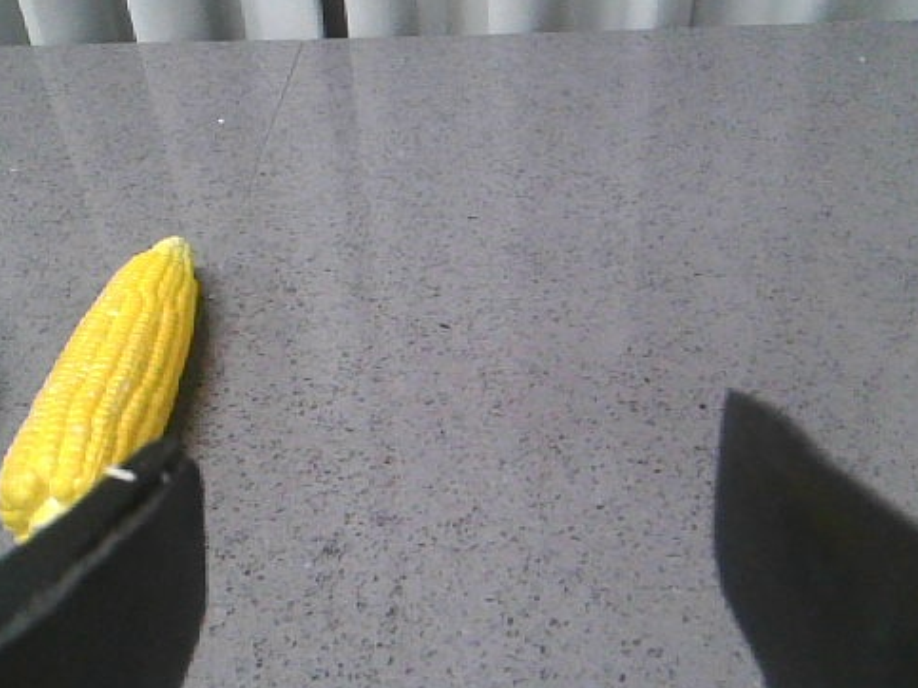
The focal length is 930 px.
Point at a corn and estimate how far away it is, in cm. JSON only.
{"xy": [103, 403], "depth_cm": 35.5}
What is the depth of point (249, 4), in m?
0.758
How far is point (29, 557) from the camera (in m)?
0.085
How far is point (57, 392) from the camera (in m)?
0.358
